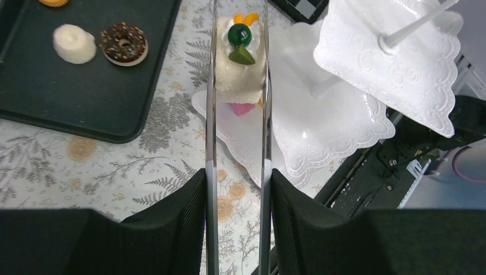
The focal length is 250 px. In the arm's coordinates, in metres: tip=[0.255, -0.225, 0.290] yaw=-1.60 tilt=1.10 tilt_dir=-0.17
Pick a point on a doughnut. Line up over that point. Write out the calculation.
Doughnut: pixel (124, 45)
Where the gripper would land: (198, 184)
Gap right in the image ≈ -0.133 m
Gap up in the image ≈ 0.224 m
Image right, in the arm's axes = (cos(yaw), sin(yaw)) = (cos(-1.60), sin(-1.60)) = (-0.029, -1.000)
Image up, in the arm's axes = (-sin(yaw), cos(yaw)) = (1.000, -0.029)
Move = gap right * image right + gap up * image up = -0.133 * (-0.029, -1.000) + 0.224 * (1.000, -0.029) = (0.228, 0.127) m
New position = tip + move = (0.255, -0.225) + (0.228, 0.127) = (0.483, -0.098) m
Length of the move = sqrt(0.228^2 + 0.127^2) = 0.261 m
Lined up to begin with (within 0.02 m)? 0.261 >= 0.02, so no
